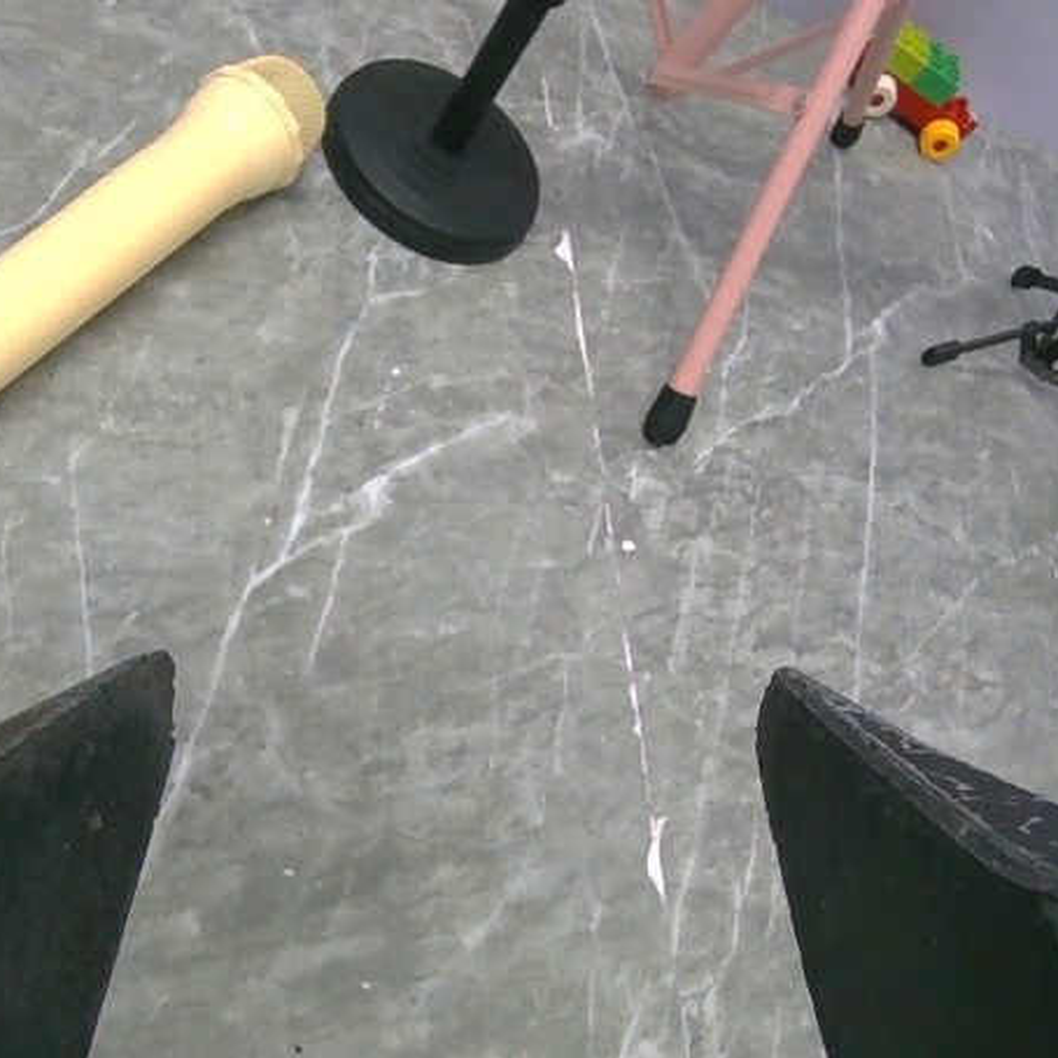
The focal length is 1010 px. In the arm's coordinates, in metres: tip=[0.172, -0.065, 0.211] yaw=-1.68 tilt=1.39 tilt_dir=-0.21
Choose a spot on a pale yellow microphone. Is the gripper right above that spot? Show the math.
Pale yellow microphone: at (229, 152)
Spot straight below the gripper: (157, 886)
Error right in the picture ~ -0.026 m (as if seen from straight overhead; perspective puts the point's pixel right of the landing spot)
Error up in the picture ~ 0.262 m
Picture right, in the arm's axes = (cos(yaw), sin(yaw)) = (cos(-1.68), sin(-1.68)) = (-0.109, -0.994)
Picture up, in the arm's axes = (-sin(yaw), cos(yaw)) = (0.994, -0.109)
Move = error right * picture right + error up * picture up = -0.026 * (-0.109, -0.994) + 0.262 * (0.994, -0.109) = (0.263, -0.003) m
New position = tip + move = (0.172, -0.065) + (0.263, -0.003) = (0.435, -0.068) m
Distance to move = sqrt(0.263**2 + (-0.003)**2) = 0.263 m
Lined up (within 0.02 m)? 0.263 >= 0.02, so no
